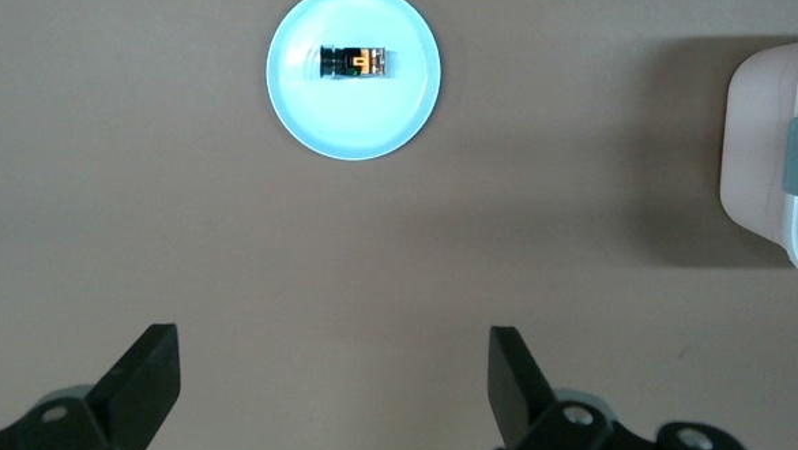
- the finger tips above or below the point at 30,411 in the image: above
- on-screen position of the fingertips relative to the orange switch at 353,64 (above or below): below
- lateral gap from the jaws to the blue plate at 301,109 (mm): left 62
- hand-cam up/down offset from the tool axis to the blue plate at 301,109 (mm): up 76
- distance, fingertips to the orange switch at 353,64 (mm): 412
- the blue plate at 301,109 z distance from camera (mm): 579
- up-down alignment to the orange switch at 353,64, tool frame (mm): up 122
